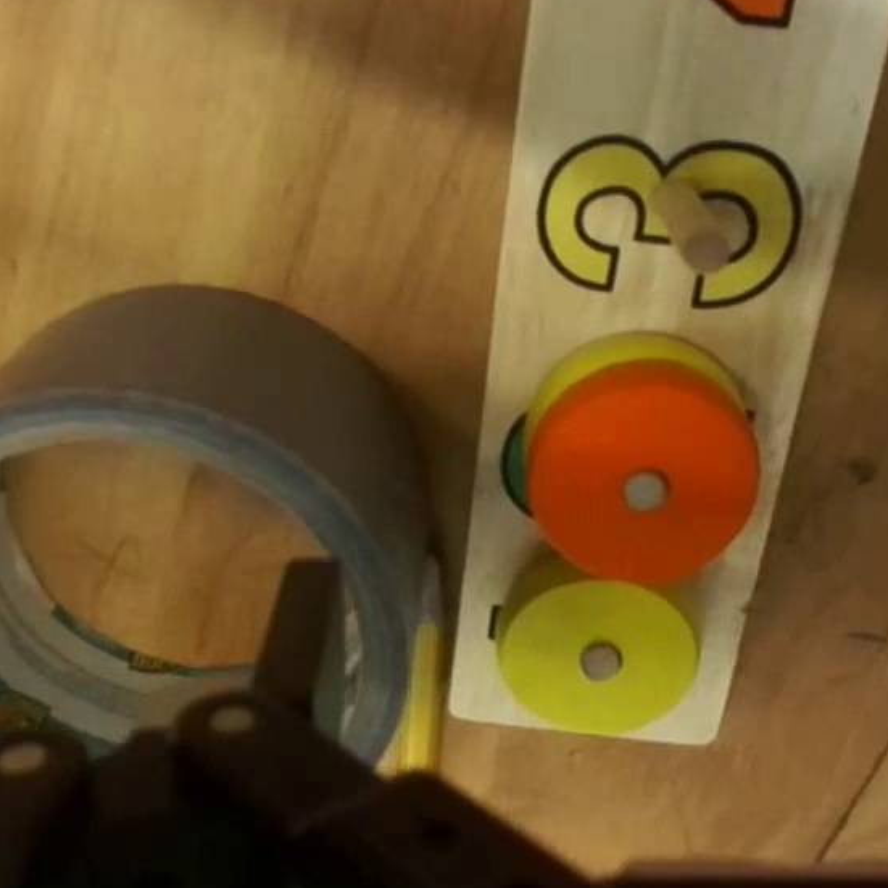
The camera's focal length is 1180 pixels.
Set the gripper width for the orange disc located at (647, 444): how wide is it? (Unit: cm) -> The orange disc located at (647, 444) is roughly 3.6 centimetres across.
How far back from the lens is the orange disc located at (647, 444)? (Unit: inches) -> Seen from the camera, the orange disc located at (647, 444) lies at a depth of 7.2 inches.
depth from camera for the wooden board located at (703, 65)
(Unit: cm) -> The estimated depth of the wooden board located at (703, 65) from the camera is 18.8 centimetres.
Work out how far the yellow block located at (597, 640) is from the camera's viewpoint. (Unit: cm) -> Relative to the camera, the yellow block located at (597, 640) sits at a depth of 21.1 centimetres.
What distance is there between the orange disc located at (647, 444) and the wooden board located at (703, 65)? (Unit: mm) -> The wooden board located at (703, 65) lies at a distance from the orange disc located at (647, 444) of about 61 millimetres.
